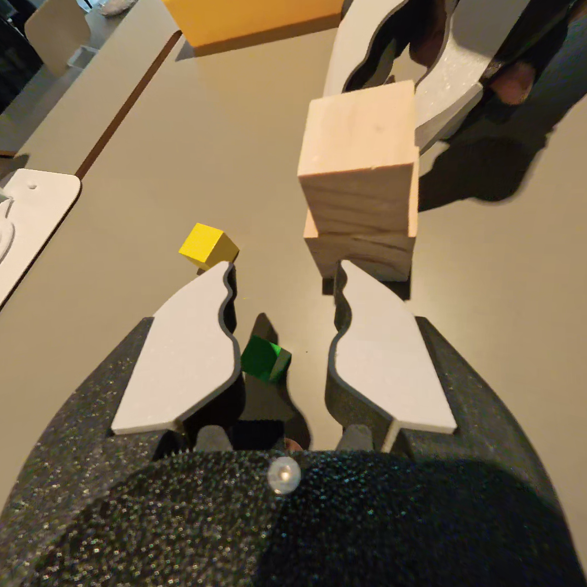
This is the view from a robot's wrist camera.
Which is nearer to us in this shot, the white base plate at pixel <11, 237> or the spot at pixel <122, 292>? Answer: the spot at pixel <122, 292>
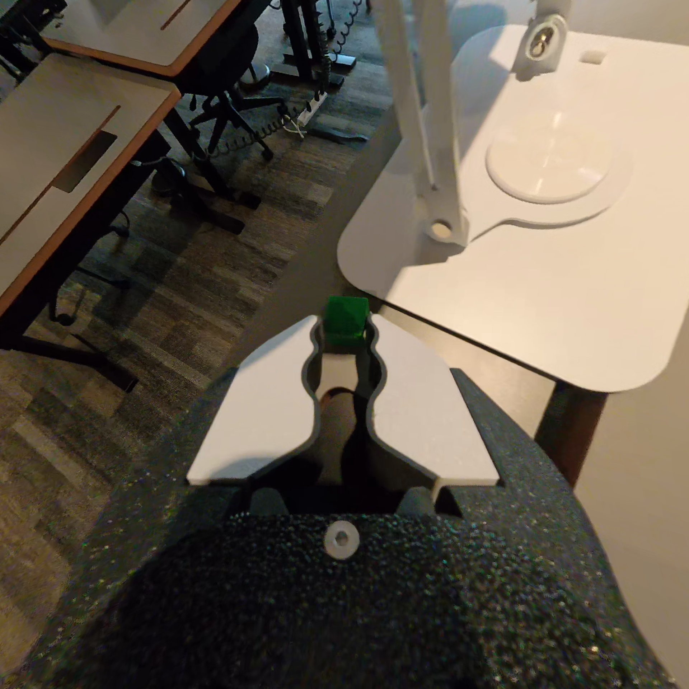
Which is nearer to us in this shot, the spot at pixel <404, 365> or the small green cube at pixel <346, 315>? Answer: the spot at pixel <404, 365>
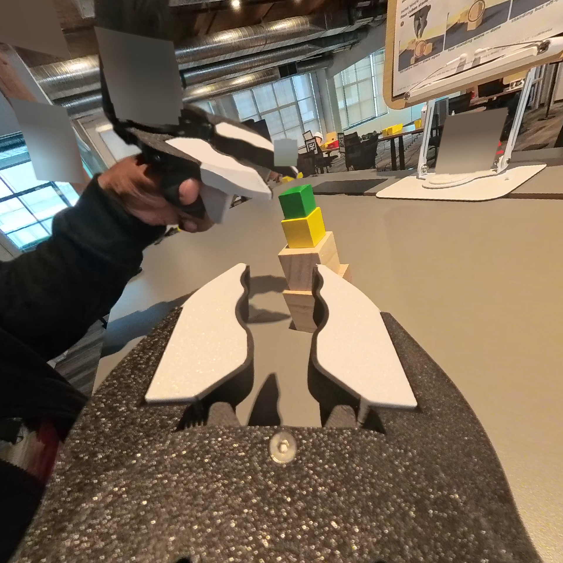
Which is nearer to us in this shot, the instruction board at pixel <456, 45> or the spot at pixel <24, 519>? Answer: the spot at pixel <24, 519>
